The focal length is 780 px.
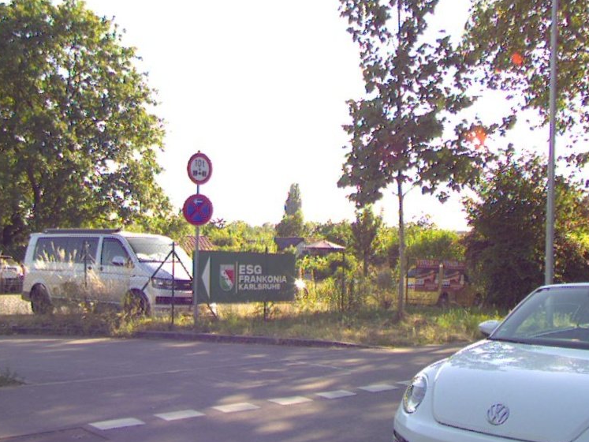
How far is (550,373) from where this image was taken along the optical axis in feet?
15.2

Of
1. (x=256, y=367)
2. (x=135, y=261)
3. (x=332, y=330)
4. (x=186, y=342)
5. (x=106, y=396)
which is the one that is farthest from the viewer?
(x=135, y=261)

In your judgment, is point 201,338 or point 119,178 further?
point 119,178

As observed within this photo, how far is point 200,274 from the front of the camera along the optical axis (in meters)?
15.0

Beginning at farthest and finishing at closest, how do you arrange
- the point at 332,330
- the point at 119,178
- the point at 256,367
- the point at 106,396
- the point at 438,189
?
the point at 119,178 → the point at 438,189 → the point at 332,330 → the point at 256,367 → the point at 106,396

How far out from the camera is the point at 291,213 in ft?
251

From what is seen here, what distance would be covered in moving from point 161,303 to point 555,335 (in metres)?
11.0

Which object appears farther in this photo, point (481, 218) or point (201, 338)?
point (481, 218)

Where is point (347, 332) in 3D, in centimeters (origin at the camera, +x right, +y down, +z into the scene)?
(90, 187, 1367)

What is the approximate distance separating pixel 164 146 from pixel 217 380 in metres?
38.3

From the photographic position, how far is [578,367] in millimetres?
4651

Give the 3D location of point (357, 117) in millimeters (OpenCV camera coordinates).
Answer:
(1242, -2001, 16261)

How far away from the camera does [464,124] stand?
15.9m

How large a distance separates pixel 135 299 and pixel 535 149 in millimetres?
13868

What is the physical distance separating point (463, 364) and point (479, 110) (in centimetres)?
1150

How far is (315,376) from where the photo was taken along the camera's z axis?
9.25 m

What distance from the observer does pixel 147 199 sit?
40.2 metres

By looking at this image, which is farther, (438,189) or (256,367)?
(438,189)

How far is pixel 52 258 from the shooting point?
15261mm

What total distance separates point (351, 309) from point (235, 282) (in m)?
3.26

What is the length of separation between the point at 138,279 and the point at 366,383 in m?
7.56

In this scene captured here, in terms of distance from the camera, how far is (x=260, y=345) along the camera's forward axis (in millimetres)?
12263

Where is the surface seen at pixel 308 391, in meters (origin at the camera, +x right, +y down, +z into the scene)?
(0.14, 1.76, 8.40)
